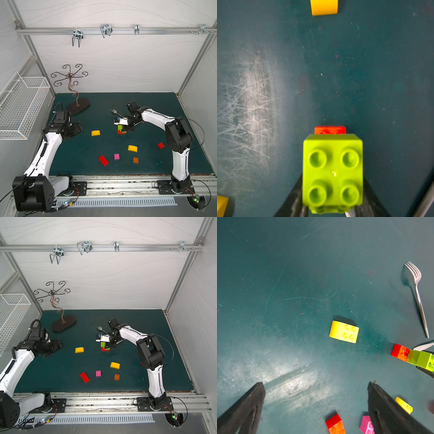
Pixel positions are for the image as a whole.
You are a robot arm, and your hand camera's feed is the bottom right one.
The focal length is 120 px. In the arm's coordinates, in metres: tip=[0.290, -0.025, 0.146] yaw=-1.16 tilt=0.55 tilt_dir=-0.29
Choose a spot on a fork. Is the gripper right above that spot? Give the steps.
Fork: pixel (416, 292)
Where the gripper would land: (289, 347)
Offset right in the image ≈ 0.342 m
Offset up in the image ≈ 0.112 m
Image right, in the arm's axes = (cos(yaw), sin(yaw)) = (cos(-1.16), sin(-1.16)) = (0.399, -0.917)
Image up, in the arm's axes = (-sin(yaw), cos(yaw)) = (0.917, 0.399)
Move = offset right * image right + offset up * image up = 0.342 * (0.399, -0.917) + 0.112 * (0.917, 0.399) = (0.239, -0.269) m
Target = tip + move = (0.290, -0.025) + (0.239, -0.269) = (0.529, -0.294) m
Length of the move = sqrt(0.239^2 + (-0.269)^2) = 0.360 m
Lined up (within 0.02 m)? 0.360 >= 0.02, so no
